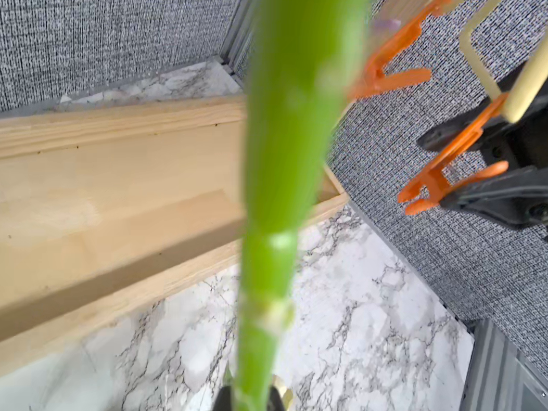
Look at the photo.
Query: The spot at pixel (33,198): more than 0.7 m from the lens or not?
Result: No
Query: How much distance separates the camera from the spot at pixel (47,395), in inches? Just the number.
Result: 12
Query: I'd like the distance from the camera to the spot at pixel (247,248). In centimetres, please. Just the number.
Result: 5
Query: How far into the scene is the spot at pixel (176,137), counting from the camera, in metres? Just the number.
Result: 0.52
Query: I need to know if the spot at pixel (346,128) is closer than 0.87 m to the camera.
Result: Yes
